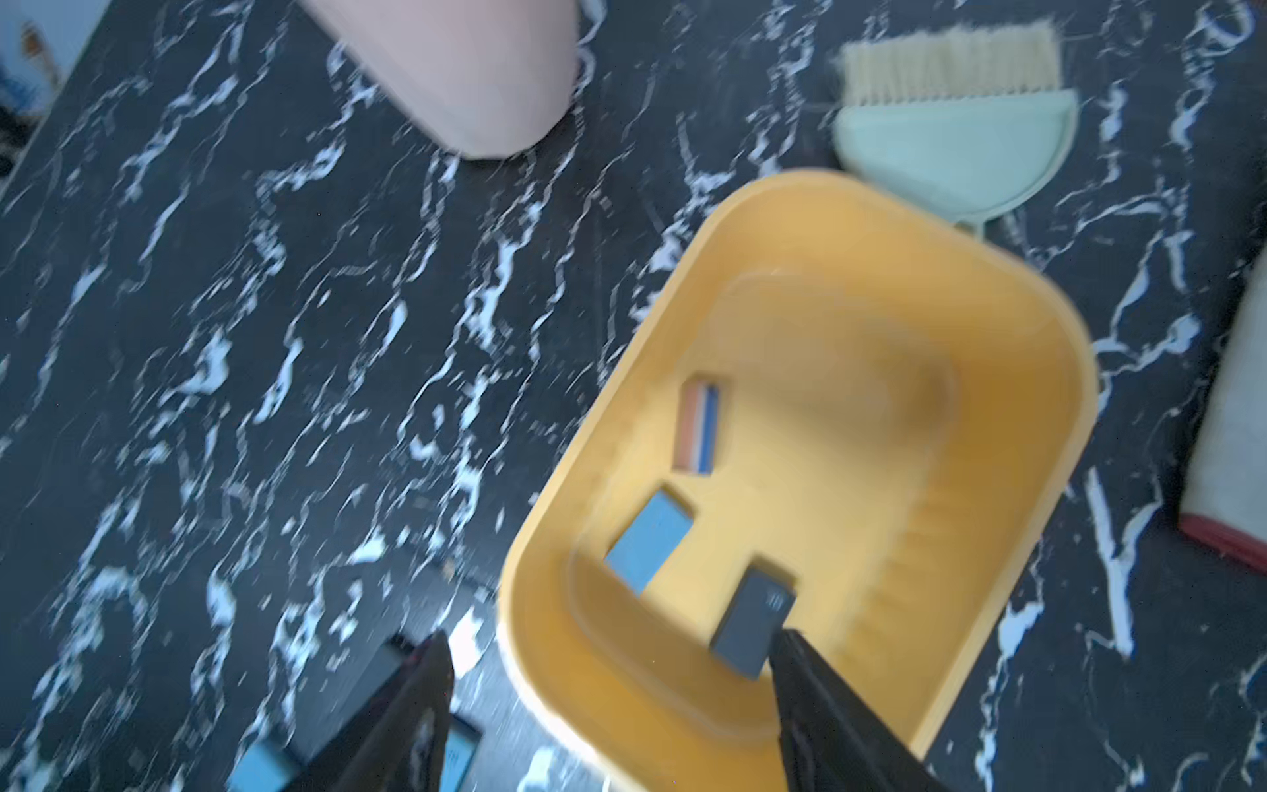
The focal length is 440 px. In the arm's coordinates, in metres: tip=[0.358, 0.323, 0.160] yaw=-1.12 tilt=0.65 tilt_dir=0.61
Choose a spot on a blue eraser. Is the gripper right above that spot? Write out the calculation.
Blue eraser: at (649, 542)
Spot straight below the gripper: (648, 557)
Gap right in the image: about 0.001 m
Gap up in the image: about 0.006 m
Image right, in the arm's axes = (cos(yaw), sin(yaw)) = (cos(-1.12), sin(-1.12)) = (0.436, -0.900)
Image up, in the arm's axes = (-sin(yaw), cos(yaw)) = (0.900, 0.436)
Move = gap right * image right + gap up * image up = 0.001 * (0.436, -0.900) + 0.006 * (0.900, 0.436) = (0.006, 0.002) m
Target = tip + move = (0.358, 0.323) + (0.006, 0.002) = (0.364, 0.325) m
Distance to move = sqrt(0.006^2 + 0.002^2) = 0.006 m
Lined up (within 0.02 m)? 0.006 < 0.02, so yes
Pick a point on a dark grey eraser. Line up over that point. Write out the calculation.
Dark grey eraser: at (763, 600)
Spot straight below the gripper: (648, 557)
Gap right in the image: about 0.057 m
Gap up in the image: about -0.018 m
Image right, in the arm's axes = (cos(yaw), sin(yaw)) = (cos(-1.12), sin(-1.12)) = (0.436, -0.900)
Image up, in the arm's axes = (-sin(yaw), cos(yaw)) = (0.900, 0.436)
Move = gap right * image right + gap up * image up = 0.057 * (0.436, -0.900) + (-0.018) * (0.900, 0.436) = (0.009, -0.059) m
Target = tip + move = (0.358, 0.323) + (0.009, -0.059) = (0.367, 0.264) m
Distance to move = sqrt(0.009^2 + (-0.059)^2) = 0.060 m
Lined up already (within 0.02 m)? 0.060 >= 0.02, so no
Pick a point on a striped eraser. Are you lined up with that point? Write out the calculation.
Striped eraser: at (701, 397)
Spot straight below the gripper: (648, 557)
Gap right in the image: about 0.029 m
Gap up in the image: about 0.076 m
Image right, in the arm's axes = (cos(yaw), sin(yaw)) = (cos(-1.12), sin(-1.12)) = (0.436, -0.900)
Image up, in the arm's axes = (-sin(yaw), cos(yaw)) = (0.900, 0.436)
Move = gap right * image right + gap up * image up = 0.029 * (0.436, -0.900) + 0.076 * (0.900, 0.436) = (0.081, 0.007) m
Target = tip + move = (0.358, 0.323) + (0.081, 0.007) = (0.439, 0.330) m
Distance to move = sqrt(0.081^2 + 0.007^2) = 0.081 m
Lined up (within 0.02 m)? 0.081 >= 0.02, so no
